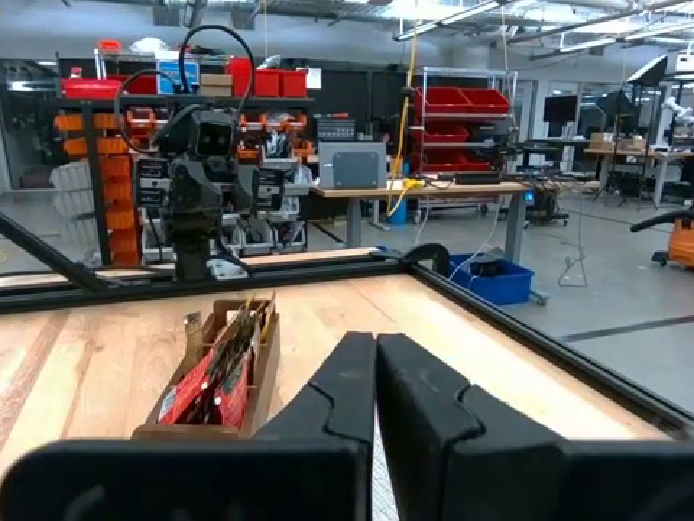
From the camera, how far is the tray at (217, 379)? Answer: Close to 37.0 cm.
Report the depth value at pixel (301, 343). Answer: 56.7 cm, roughly.
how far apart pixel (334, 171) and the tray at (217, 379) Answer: I'd say 210.3 cm.
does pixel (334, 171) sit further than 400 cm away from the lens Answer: no
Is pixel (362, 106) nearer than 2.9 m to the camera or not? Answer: no
